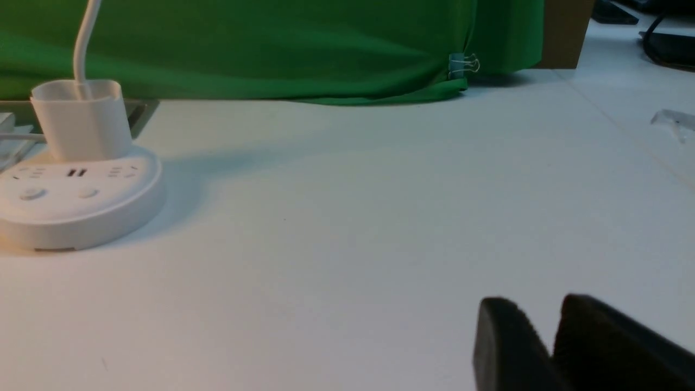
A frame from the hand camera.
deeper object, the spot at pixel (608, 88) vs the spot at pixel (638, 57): the spot at pixel (638, 57)
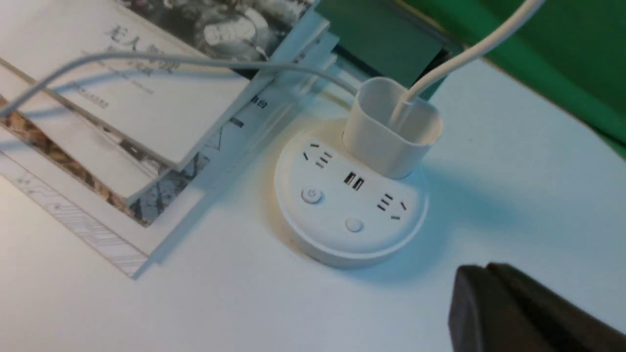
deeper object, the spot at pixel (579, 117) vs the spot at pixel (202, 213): the spot at pixel (579, 117)
